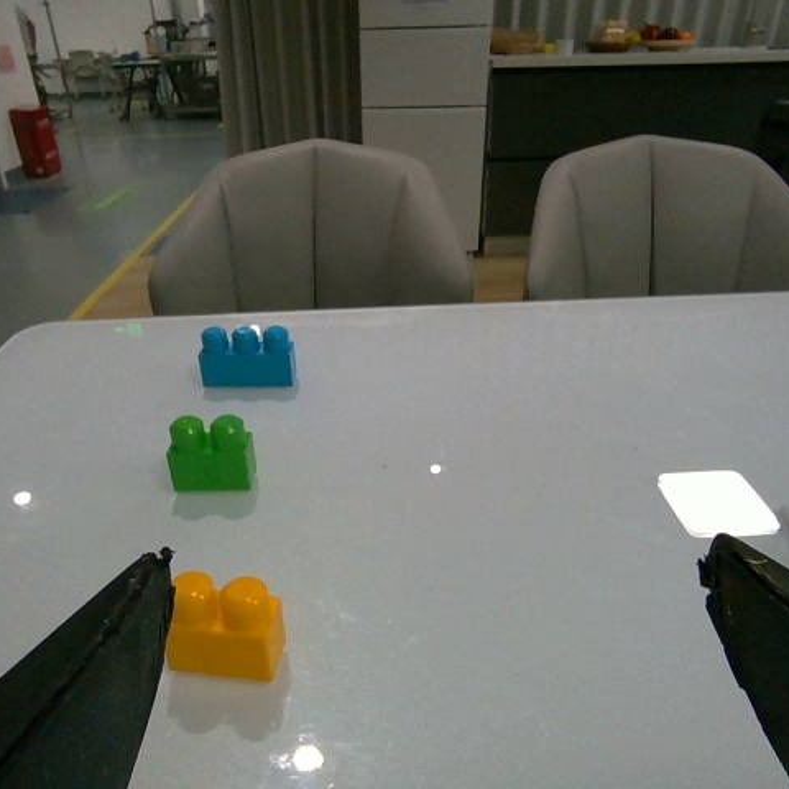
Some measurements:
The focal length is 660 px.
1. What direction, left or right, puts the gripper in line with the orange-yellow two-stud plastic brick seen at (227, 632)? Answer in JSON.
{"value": "left"}
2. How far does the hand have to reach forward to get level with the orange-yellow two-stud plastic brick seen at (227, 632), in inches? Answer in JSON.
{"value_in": 6.9}
